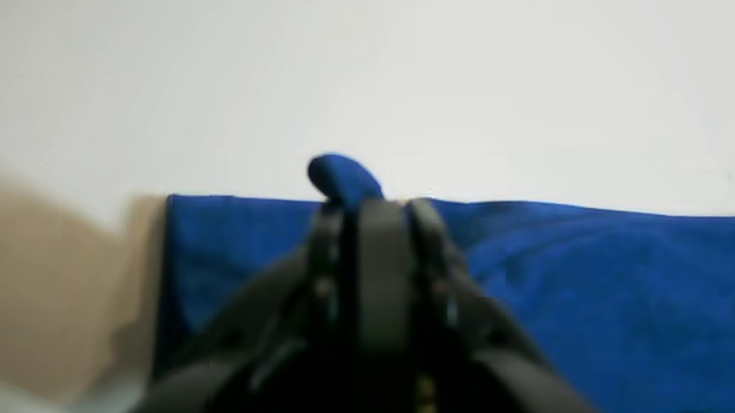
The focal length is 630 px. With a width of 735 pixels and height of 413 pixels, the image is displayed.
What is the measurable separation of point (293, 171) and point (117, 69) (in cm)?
6.1

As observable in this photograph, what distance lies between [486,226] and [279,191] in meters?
0.068

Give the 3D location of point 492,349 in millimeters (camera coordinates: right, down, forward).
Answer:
(17, 20, 83)

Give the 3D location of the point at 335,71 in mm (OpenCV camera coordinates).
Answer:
(-11, -44, 216)

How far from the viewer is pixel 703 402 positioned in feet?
0.665

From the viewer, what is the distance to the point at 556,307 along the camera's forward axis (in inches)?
7.70

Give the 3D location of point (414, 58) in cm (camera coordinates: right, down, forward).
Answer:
(1.6, -5.0, 22.3)

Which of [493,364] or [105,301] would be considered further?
[105,301]

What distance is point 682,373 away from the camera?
0.201 metres

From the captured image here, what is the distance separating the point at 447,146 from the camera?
0.713 ft

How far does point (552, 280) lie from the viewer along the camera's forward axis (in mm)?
197

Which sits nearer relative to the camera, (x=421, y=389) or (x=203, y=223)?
(x=421, y=389)

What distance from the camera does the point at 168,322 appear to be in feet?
0.593

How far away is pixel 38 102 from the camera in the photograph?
0.189 meters

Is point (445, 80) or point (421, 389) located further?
point (445, 80)

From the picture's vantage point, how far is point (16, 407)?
16.7cm

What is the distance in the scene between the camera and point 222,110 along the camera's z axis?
0.666 feet

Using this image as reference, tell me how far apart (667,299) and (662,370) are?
23 millimetres

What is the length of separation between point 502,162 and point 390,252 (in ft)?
0.414

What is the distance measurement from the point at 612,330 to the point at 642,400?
0.025 m

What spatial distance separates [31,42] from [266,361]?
159 millimetres
